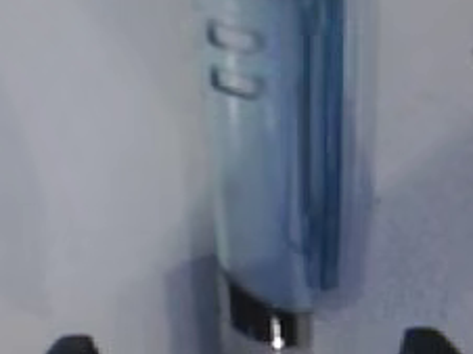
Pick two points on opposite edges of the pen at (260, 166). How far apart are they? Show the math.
Physical size ≈ 1.4 cm
Opposite edges: (213, 169), (340, 161)
Size in the image = √((340 - 213)² + (169 - 161)²) = 127 px
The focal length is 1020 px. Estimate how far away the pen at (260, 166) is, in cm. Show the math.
Distance from the camera = focal length · physical size / size in the image = 1020 · 1.4 / 127 = 11.2 cm
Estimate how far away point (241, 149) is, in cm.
11.2
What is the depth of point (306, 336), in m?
0.125
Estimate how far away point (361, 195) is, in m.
0.123
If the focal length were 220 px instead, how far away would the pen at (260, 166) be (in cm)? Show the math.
Distance from the camera = focal length · physical size / size in the image = 220 · 1.4 / 127 = 2.4 cm
